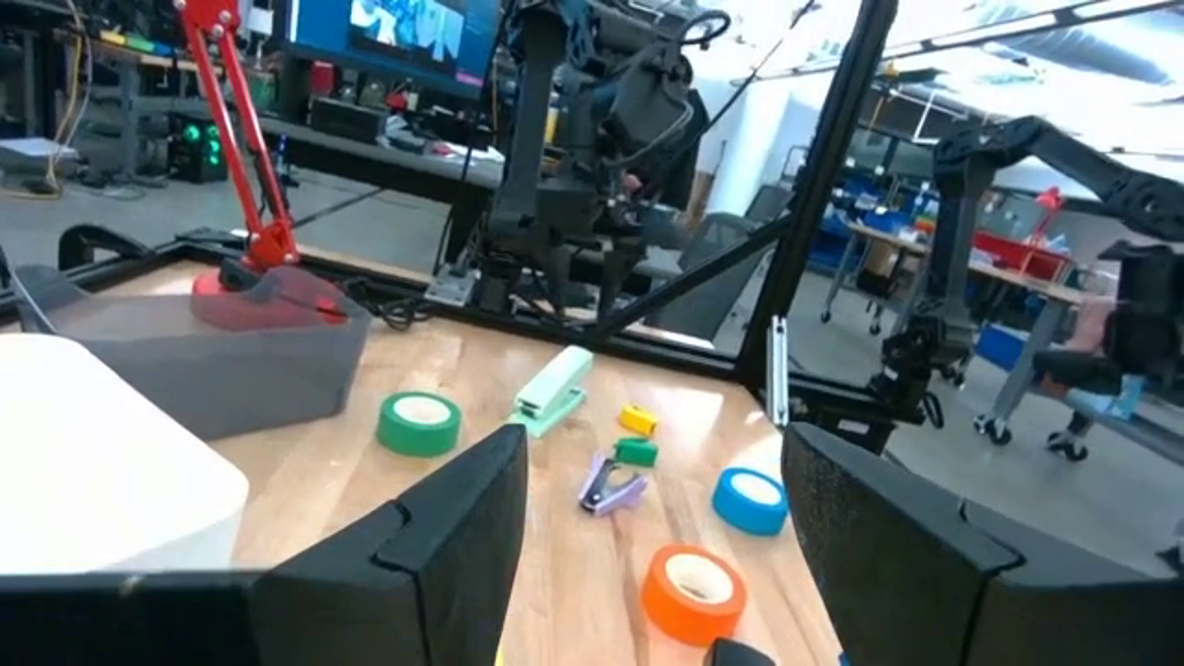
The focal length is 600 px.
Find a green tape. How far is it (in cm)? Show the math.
Pixel: (420, 415)
Endpoints: (378, 424), (459, 424)
Span in pixels = 459 - 378 = 81 px
Actual span ≈ 6.1 cm
Depth = focal length · actual span / span in pixels = 600 · 6.1 / 81 = 45.2 cm
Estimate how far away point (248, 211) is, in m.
0.600
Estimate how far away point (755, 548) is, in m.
0.460
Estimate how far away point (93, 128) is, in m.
3.791
